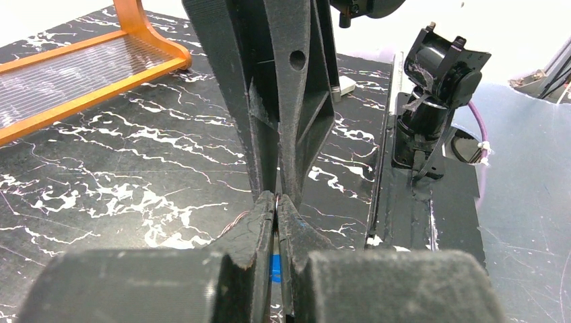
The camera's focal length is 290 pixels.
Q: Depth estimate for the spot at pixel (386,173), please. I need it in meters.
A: 0.391 m
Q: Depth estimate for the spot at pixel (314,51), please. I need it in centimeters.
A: 15.9 cm
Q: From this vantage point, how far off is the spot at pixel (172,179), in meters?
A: 0.348 m
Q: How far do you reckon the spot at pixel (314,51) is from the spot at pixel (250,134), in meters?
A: 0.058 m
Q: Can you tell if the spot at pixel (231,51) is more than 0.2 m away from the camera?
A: no
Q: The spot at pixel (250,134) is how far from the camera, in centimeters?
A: 15.4 cm
